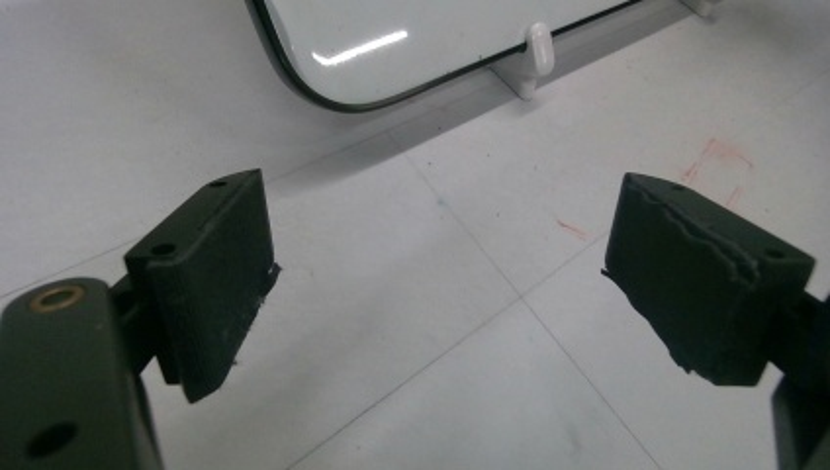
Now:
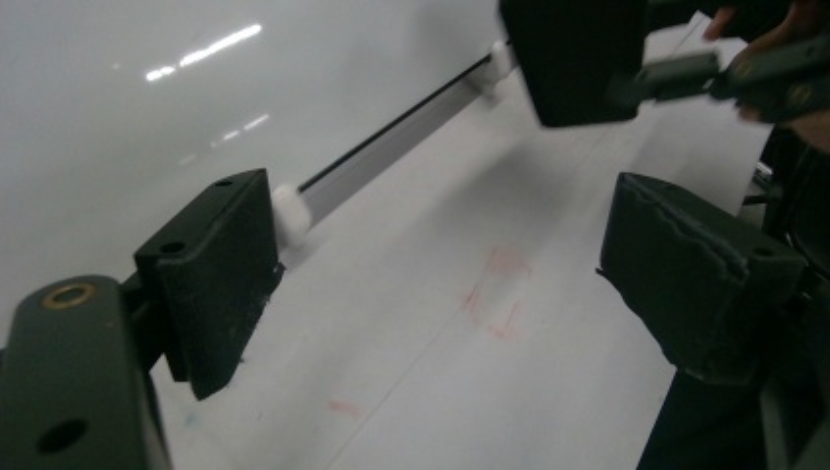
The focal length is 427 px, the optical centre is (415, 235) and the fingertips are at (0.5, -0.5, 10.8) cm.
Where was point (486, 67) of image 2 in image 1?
out of view
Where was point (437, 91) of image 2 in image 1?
out of view
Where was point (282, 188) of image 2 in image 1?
[539, 26]
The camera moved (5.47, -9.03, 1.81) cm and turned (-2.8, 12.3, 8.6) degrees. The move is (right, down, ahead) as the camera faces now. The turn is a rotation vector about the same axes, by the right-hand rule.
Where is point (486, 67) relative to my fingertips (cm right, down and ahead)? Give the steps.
Match in image 1: out of view, so can't triangulate
Depth ≈ 27.2 cm
Right of the camera = (x − centre x) × depth / focal length = (486 − 415) × 27.2 / 427 = 4.5 cm
Down from the camera = (y − centre y) × depth / focal length = (67 − 235) × 27.2 / 427 = -10.7 cm
Offset = (right, down, depth) − fingertips = (4.5, -10.7, 27.2) − (0.5, -0.5, 10.8) = (4.0, -10.2, 16.4) cm
Between the fingers? no
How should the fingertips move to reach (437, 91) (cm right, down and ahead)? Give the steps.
Match in image 1: out of view, so can't triangulate
Depth ≈ 23.7 cm
Right of the camera = (x − centre x) × depth / focal length = (437 − 415) × 23.7 / 427 = 1.2 cm
Down from the camera = (y − centre y) × depth / focal length = (91 − 235) × 23.7 / 427 = -8.0 cm
Offset = (right, down, depth) − fingertips = (1.2, -8.0, 23.7) − (0.5, -0.5, 10.8) = (0.7, -7.5, 12.9) cm
Between the fingers? no
